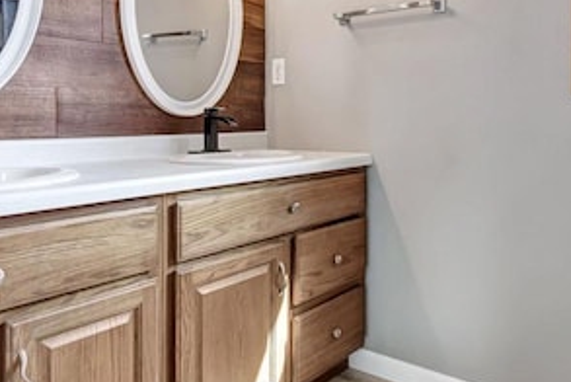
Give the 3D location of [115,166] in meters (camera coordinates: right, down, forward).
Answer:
(-0.46, -0.08, 1.56)

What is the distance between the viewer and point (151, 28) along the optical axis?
1845 mm

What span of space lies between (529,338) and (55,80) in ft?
5.33

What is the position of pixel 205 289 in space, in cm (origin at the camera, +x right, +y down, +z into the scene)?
(-19, 24, 145)

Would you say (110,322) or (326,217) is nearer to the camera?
(110,322)

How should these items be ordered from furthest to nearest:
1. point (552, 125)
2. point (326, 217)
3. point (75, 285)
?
point (326, 217) > point (552, 125) > point (75, 285)

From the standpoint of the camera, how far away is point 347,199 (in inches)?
73.9

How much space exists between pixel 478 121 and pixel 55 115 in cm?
130

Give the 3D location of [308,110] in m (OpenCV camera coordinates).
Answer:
(0.10, -0.33, 2.13)

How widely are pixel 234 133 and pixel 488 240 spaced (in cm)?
105

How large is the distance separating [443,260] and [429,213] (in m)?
0.16

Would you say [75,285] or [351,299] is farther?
[351,299]

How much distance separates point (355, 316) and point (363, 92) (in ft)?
2.66

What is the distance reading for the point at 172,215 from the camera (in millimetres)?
1341

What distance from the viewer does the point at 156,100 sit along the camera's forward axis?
1.89m

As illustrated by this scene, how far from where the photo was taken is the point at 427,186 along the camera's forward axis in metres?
1.80

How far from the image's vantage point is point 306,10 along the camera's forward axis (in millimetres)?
2078

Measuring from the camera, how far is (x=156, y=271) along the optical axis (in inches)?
52.4

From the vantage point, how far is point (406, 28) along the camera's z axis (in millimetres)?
1782

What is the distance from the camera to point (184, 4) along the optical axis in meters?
1.94

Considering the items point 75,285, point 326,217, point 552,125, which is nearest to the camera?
point 75,285

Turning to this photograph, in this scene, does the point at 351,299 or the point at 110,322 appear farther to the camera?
the point at 351,299

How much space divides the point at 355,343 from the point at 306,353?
28 centimetres
